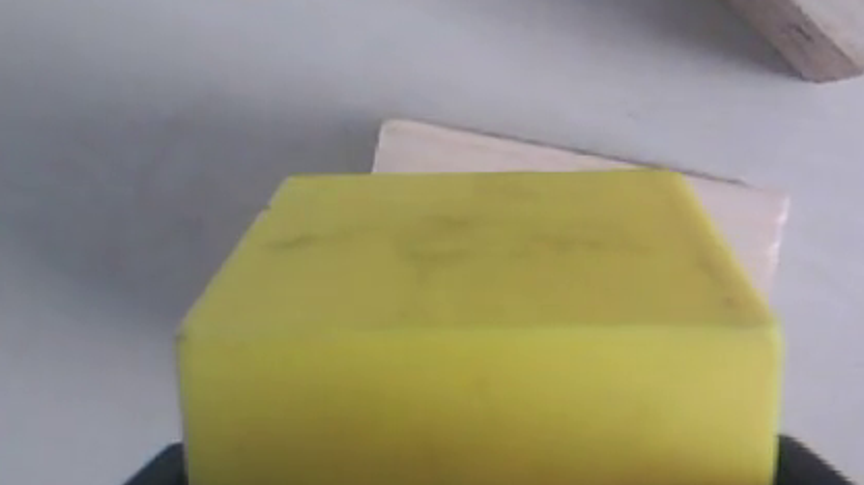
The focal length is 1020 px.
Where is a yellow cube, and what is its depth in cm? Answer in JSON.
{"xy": [481, 396], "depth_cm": 9.2}
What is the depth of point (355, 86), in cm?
28.5
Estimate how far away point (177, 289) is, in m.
0.30
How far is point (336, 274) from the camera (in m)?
0.11
